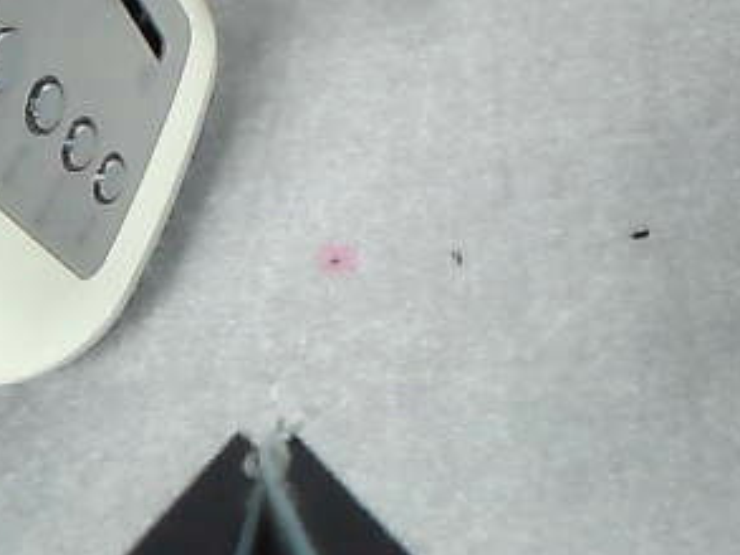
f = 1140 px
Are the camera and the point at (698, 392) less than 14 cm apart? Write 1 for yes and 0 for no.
0
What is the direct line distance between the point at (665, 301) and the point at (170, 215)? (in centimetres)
14.5 cm.
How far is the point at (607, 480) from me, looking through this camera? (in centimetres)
31.6 cm.
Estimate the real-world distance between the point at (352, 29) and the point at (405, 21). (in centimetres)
1.8 cm.
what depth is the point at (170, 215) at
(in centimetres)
33.8 cm.
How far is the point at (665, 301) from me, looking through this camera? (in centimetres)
32.9 cm.
